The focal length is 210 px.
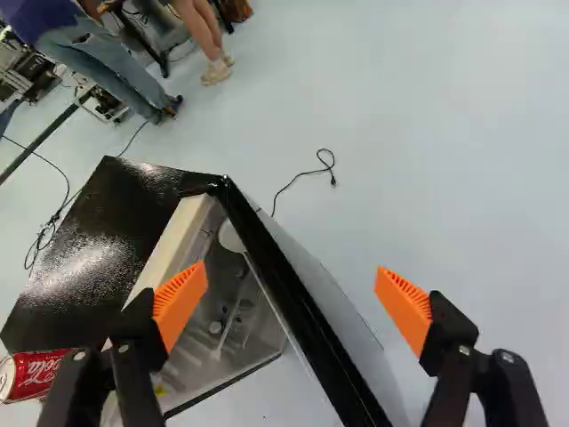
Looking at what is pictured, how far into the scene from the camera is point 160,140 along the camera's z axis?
1977mm

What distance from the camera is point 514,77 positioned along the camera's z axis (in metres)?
1.160

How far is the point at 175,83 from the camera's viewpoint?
2.306 meters

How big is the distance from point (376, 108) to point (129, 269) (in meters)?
1.522

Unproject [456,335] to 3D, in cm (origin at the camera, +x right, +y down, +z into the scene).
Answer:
(8.7, 6.1, 11.2)

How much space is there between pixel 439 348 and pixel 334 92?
175.0 cm

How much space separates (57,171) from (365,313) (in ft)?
11.790

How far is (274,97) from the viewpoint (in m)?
1.707

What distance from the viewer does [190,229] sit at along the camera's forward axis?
367 mm

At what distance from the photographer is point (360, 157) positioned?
126.5 cm

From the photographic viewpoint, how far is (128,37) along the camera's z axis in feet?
7.750

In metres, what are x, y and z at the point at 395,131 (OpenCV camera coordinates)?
(0.603, -0.540, 1.257)

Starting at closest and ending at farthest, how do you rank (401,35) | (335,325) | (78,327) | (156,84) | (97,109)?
(335,325) < (78,327) < (401,35) < (156,84) < (97,109)

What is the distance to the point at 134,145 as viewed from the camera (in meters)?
2.082

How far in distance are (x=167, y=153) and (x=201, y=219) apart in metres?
1.858

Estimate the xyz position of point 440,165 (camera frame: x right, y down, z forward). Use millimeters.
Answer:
(766, -294, 1102)

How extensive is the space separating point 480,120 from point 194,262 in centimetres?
153.3

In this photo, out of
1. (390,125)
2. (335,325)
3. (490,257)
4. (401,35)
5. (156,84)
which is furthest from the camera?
(156,84)

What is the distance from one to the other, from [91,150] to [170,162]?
4.432ft

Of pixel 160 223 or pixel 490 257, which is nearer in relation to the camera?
pixel 160 223

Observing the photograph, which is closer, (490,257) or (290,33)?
(490,257)

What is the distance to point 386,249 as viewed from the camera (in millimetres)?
1034
